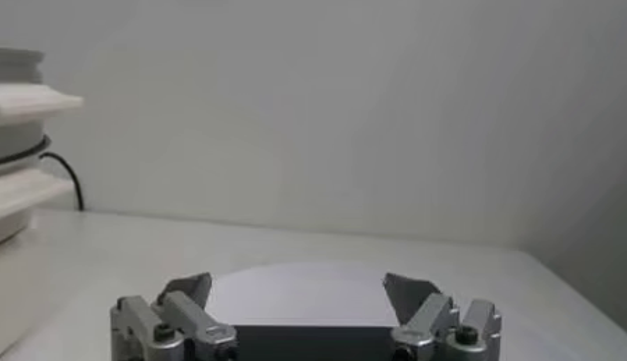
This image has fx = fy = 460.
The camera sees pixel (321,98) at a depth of 60.4 centimeters.
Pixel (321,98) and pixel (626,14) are 38.1 centimeters apart.
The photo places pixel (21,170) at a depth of 30.1 centimeters.
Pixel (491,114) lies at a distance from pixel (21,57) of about 53.2 centimeters.
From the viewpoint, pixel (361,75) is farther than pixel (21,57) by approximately 29.8 centimeters.
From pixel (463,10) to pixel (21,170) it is 51.6 centimeters.
